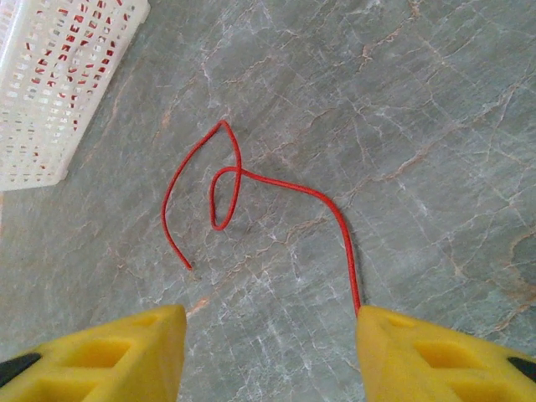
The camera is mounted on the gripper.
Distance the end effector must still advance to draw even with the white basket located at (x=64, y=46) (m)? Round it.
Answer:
0.28
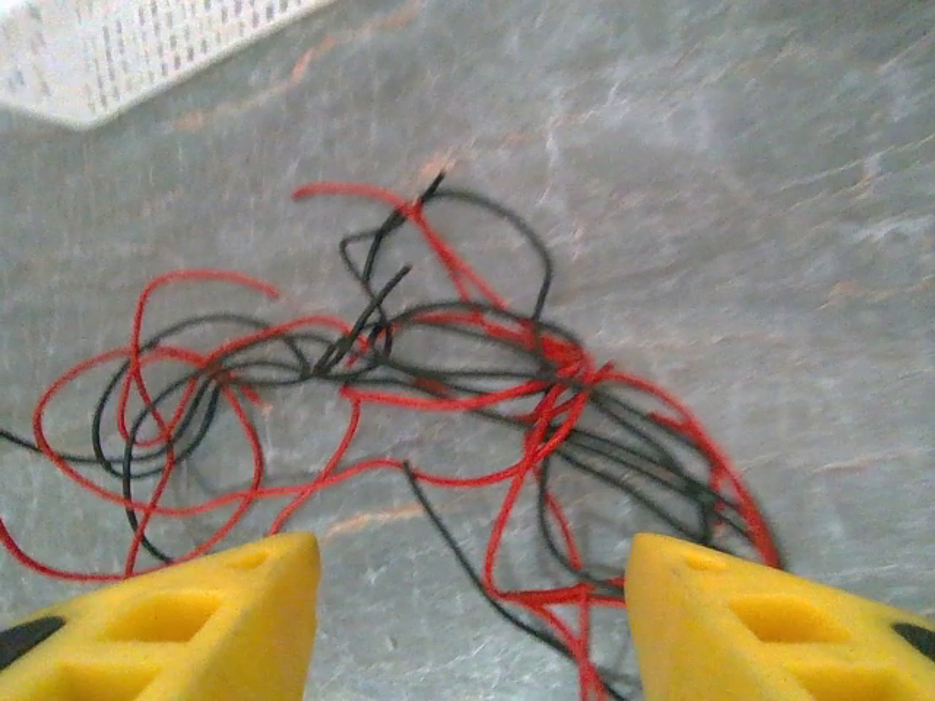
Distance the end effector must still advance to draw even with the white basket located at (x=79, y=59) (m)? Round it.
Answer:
0.27
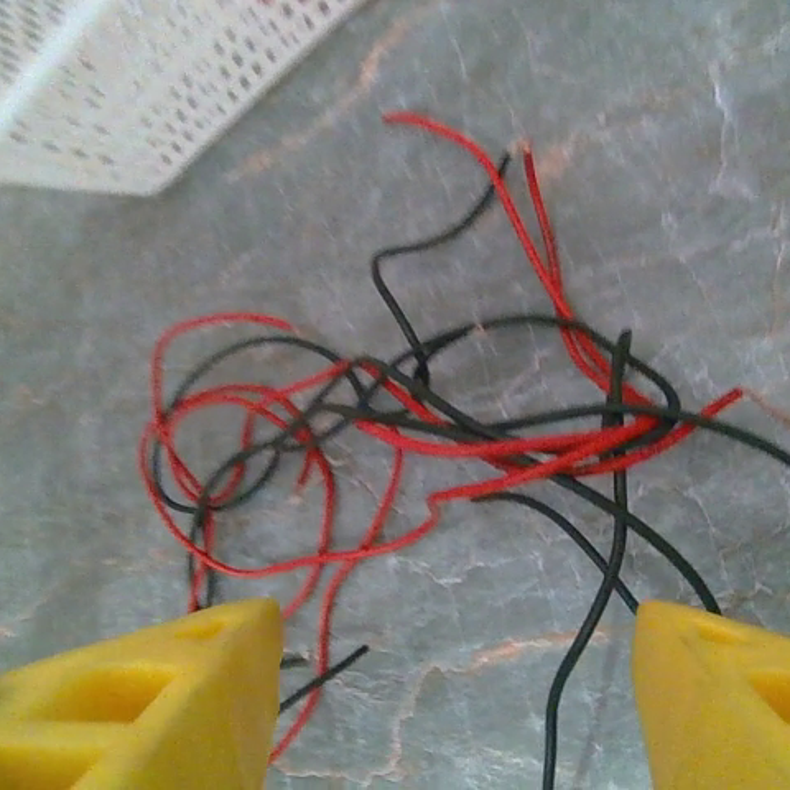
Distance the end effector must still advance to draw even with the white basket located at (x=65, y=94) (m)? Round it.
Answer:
0.21
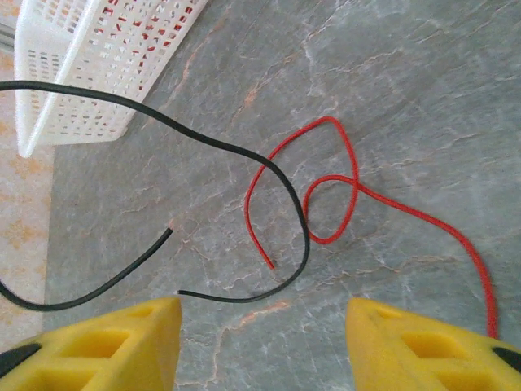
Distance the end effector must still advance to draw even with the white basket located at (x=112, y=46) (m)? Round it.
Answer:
0.25
